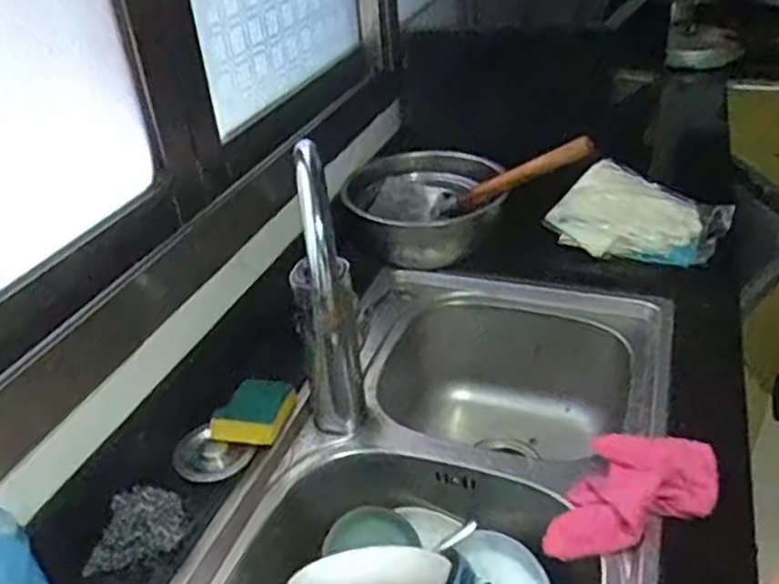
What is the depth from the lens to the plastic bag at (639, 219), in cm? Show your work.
Edges: (564, 194), (715, 250)
Physical size parallel to the image plane ≈ 23.6 cm
Size in pixels = √((715 − 564)² + (250 − 194)²) = 161 px
Focal length ≈ 710 px
Depth = focal length × physical size / size in pixels = 710 × 23.6 / 161 = 104.1 cm
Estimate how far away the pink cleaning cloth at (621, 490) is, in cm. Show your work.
Edges: (547, 526), (718, 496)
Physical size parallel to the image plane ≈ 16.5 cm
Size in pixels = √((718 − 547)² + (526 − 496)²) = 174 px
Depth = focal length × physical size / size in pixels = 710 × 16.5 / 174 = 67.3 cm
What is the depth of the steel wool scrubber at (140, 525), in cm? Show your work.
Edges: (83, 576), (179, 495)
Physical size parallel to the image plane ≈ 11.9 cm
Size in pixels = √((179 − 83)² + (576 − 495)²) = 126 px
Depth = focal length × physical size / size in pixels = 710 × 11.9 / 126 = 67.1 cm
